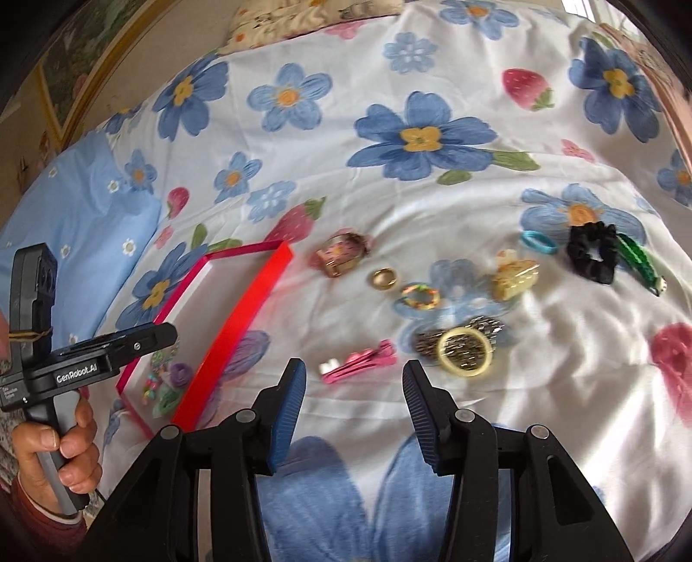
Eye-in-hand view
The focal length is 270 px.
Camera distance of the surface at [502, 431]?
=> ~0.068 meters
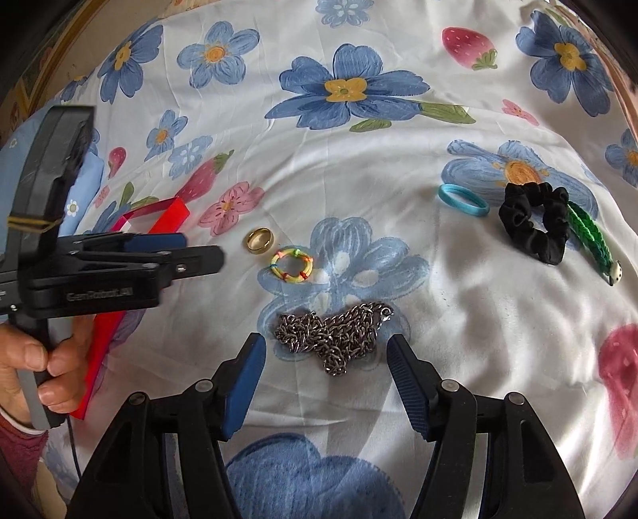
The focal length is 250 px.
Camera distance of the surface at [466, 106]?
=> ~0.265 meters
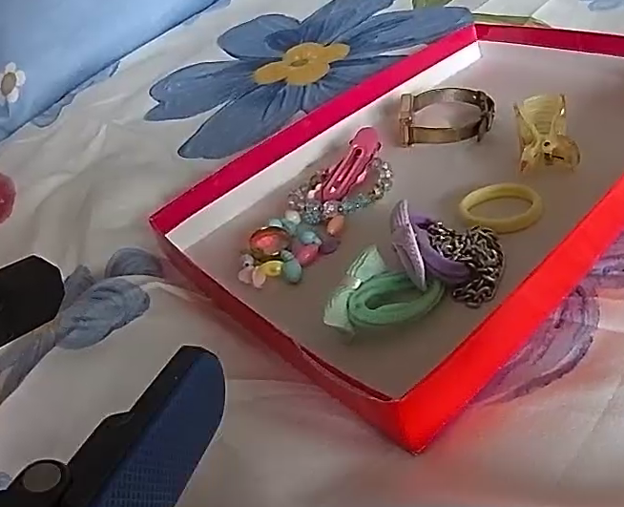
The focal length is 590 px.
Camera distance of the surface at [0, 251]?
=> ~0.401 meters
